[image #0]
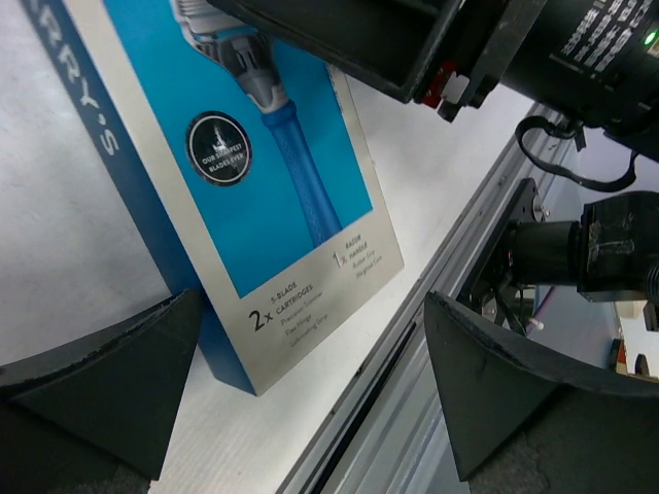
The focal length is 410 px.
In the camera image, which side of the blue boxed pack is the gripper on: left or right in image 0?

right

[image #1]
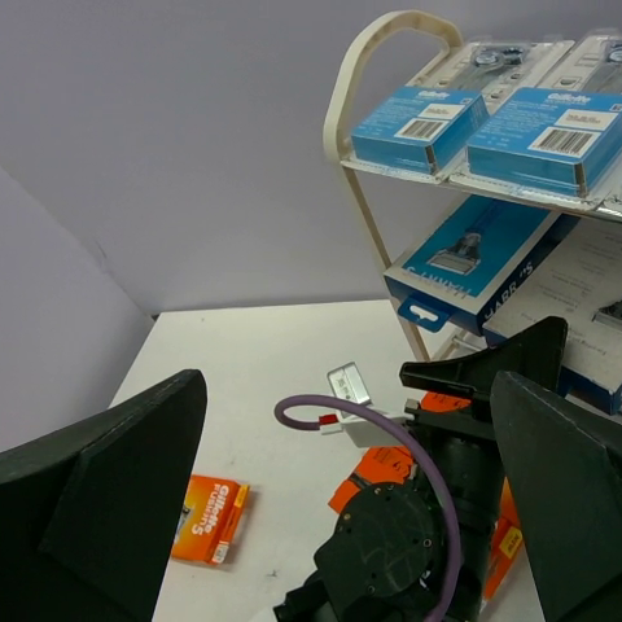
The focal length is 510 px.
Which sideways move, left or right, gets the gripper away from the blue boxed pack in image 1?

left

